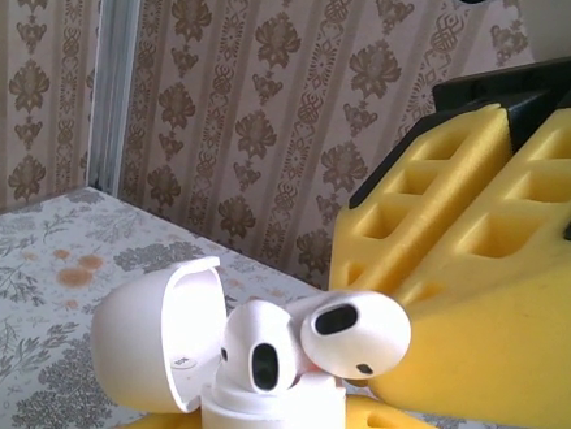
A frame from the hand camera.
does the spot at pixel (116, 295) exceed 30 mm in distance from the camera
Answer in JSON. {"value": true}
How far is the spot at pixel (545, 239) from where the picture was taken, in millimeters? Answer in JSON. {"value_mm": 76}
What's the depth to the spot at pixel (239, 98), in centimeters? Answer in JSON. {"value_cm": 74.8}
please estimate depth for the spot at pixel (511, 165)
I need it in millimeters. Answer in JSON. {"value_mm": 95}
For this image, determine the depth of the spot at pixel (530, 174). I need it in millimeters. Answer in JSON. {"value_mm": 90}
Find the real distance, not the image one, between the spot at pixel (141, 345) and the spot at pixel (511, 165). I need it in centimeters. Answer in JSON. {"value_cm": 7.2}
